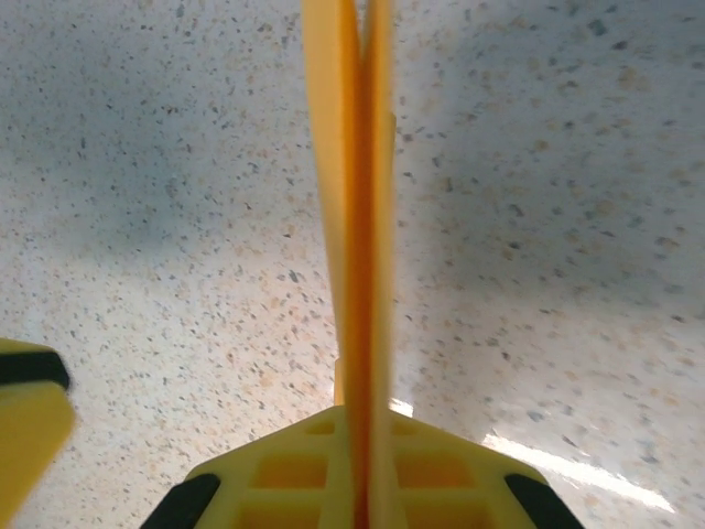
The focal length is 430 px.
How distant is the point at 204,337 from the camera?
19.5cm

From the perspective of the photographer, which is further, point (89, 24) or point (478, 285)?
point (89, 24)

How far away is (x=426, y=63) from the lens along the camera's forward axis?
135mm

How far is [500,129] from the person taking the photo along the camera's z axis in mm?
129

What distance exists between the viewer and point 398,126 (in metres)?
0.142

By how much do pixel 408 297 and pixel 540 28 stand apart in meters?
0.089

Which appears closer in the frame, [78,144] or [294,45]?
[294,45]

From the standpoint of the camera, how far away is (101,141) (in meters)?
0.207

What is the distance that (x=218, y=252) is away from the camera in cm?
18.4

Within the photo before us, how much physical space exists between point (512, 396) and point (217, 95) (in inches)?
6.19

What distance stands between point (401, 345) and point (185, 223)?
10.9 centimetres

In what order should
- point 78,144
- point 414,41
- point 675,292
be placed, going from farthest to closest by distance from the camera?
point 78,144 → point 414,41 → point 675,292

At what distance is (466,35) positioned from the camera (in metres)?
0.129

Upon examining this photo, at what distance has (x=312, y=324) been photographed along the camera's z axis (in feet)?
0.552

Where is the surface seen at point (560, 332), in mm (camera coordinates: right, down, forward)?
(62, 19, 130)

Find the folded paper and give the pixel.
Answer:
(354,198)

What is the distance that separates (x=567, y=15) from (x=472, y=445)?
0.379 ft

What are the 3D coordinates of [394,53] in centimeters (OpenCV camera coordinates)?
(1.3, -7.0, 13.8)
